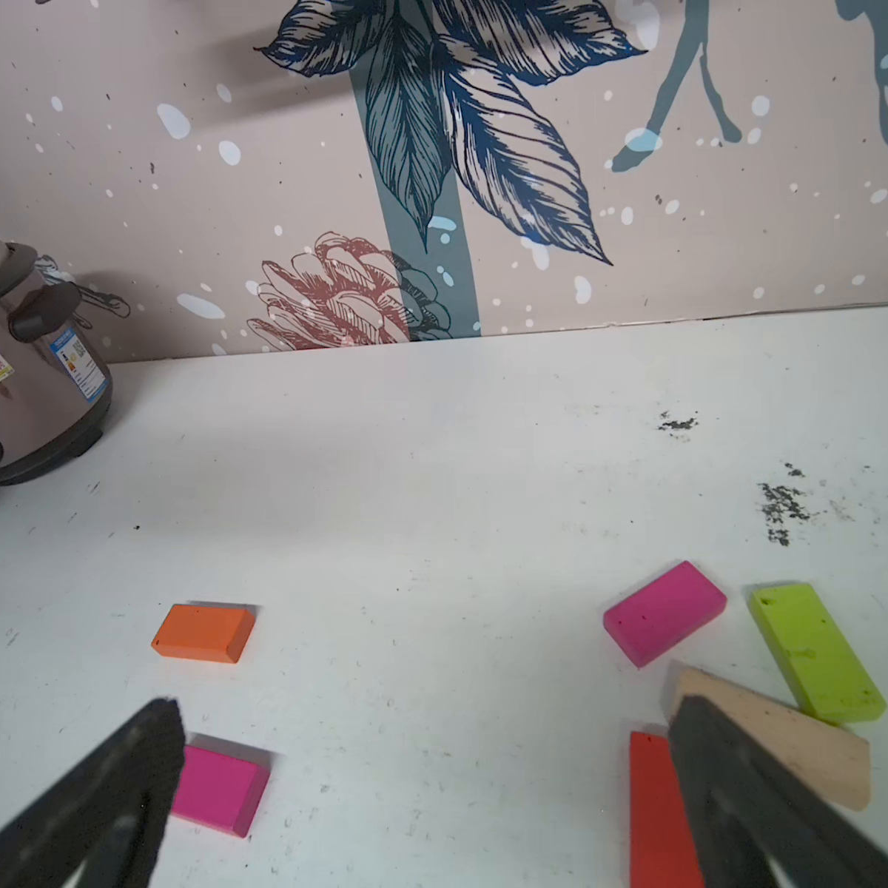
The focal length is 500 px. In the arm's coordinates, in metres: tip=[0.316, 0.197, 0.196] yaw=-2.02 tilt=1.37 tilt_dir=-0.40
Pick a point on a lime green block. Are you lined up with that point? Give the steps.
Lime green block: pixel (816, 651)
Spot straight below the gripper: below the image
Error right in the image: about 0.154 m
Error up in the image: about 0.089 m
Image right, in the arm's axes = (cos(yaw), sin(yaw)) = (cos(-2.02), sin(-2.02)) = (-0.434, -0.901)
Image up, in the arm's axes = (-sin(yaw), cos(yaw)) = (0.901, -0.434)
Move = error right * image right + error up * image up = 0.154 * (-0.434, -0.901) + 0.089 * (0.901, -0.434) = (0.013, -0.177) m
Target = tip + move = (0.316, 0.197) + (0.013, -0.177) = (0.329, 0.020) m
Length of the move = sqrt(0.013^2 + (-0.177)^2) = 0.177 m
Lined up (within 0.02 m)? 0.177 >= 0.02, so no
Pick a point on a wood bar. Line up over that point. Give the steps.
Wood bar: pixel (781, 736)
Spot straight below the gripper: below the image
Error right in the image: about 0.121 m
Error up in the image: about 0.055 m
Image right, in the arm's axes = (cos(yaw), sin(yaw)) = (cos(-2.02), sin(-2.02)) = (-0.434, -0.901)
Image up, in the arm's axes = (-sin(yaw), cos(yaw)) = (0.901, -0.434)
Move = error right * image right + error up * image up = 0.121 * (-0.434, -0.901) + 0.055 * (0.901, -0.434) = (-0.003, -0.133) m
Target = tip + move = (0.316, 0.197) + (-0.003, -0.133) = (0.313, 0.064) m
Length of the move = sqrt((-0.003)^2 + (-0.133)^2) = 0.133 m
Lined up already (within 0.02 m)? 0.133 >= 0.02, so no
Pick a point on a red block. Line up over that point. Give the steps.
Red block: pixel (656, 815)
Spot straight below the gripper: below the image
Error right in the image: about 0.060 m
Error up in the image: about 0.031 m
Image right, in the arm's axes = (cos(yaw), sin(yaw)) = (cos(-2.02), sin(-2.02)) = (-0.434, -0.901)
Image up, in the arm's axes = (-sin(yaw), cos(yaw)) = (0.901, -0.434)
Move = error right * image right + error up * image up = 0.060 * (-0.434, -0.901) + 0.031 * (0.901, -0.434) = (0.002, -0.068) m
Target = tip + move = (0.316, 0.197) + (0.002, -0.068) = (0.318, 0.129) m
Length of the move = sqrt(0.002^2 + (-0.068)^2) = 0.068 m
Lined up already (within 0.02 m)? 0.068 >= 0.02, so no
